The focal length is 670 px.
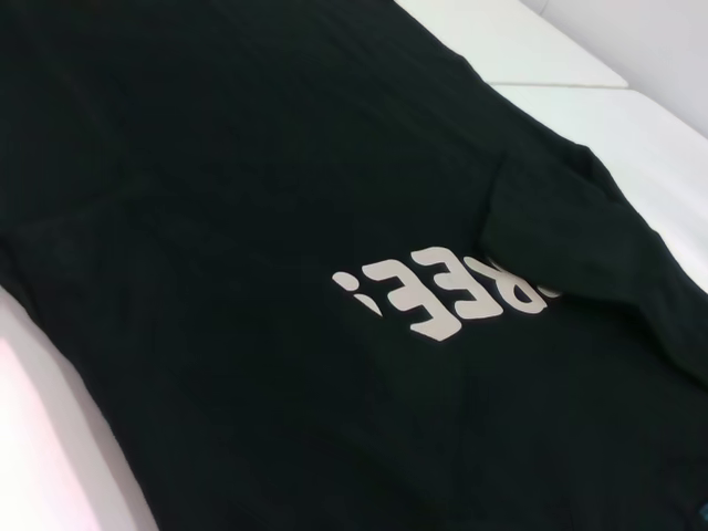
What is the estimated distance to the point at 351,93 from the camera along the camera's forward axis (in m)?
0.50

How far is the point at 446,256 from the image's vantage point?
0.39 meters

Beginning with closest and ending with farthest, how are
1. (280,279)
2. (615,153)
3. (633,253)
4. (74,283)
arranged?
(74,283) < (280,279) < (633,253) < (615,153)

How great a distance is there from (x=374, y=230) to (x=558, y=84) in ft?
1.58

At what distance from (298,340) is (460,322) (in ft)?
0.33

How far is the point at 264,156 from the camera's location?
38.1 cm

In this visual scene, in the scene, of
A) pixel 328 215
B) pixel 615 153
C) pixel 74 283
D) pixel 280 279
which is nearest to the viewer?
pixel 74 283

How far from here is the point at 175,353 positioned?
250 millimetres

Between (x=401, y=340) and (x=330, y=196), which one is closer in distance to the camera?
(x=401, y=340)

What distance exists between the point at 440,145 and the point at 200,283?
0.27 m

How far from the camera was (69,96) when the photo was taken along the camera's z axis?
1.118ft

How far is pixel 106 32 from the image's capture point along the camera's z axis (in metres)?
0.40

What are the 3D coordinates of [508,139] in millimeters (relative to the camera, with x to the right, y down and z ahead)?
(133, -107, 556)

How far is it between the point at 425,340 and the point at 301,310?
0.06m

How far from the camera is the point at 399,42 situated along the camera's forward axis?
0.62 metres

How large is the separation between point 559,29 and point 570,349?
29.77 inches

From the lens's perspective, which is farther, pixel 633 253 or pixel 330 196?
pixel 633 253

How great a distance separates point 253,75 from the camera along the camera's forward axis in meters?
0.45

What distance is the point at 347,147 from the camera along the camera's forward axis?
17.01 inches

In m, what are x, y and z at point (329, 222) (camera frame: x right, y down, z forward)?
(-0.009, -0.025, 0.361)

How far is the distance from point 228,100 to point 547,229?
225 mm

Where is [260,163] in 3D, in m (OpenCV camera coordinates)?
(-0.048, -0.059, 0.373)

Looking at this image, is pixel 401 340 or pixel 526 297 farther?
pixel 526 297
